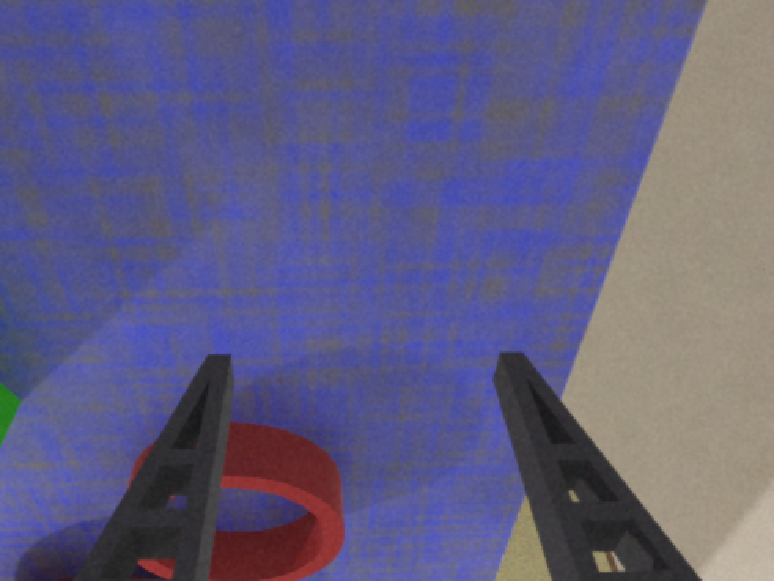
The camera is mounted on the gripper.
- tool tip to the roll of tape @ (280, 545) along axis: 5.3 centimetres
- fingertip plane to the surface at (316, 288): 6.1 centimetres
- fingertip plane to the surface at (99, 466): 6.1 centimetres
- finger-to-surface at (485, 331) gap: 9.2 centimetres
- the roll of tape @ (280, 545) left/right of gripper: Left
